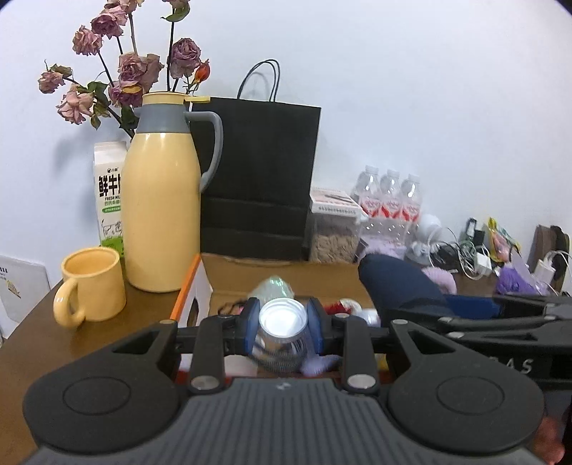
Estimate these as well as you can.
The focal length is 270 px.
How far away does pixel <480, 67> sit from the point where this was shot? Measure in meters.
0.533 m
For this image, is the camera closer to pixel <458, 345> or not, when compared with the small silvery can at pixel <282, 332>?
yes
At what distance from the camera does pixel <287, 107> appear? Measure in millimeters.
464 mm
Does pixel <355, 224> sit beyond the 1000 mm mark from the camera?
no
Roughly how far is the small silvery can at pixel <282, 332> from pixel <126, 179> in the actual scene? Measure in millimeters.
347 mm
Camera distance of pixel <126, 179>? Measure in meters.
0.344 m
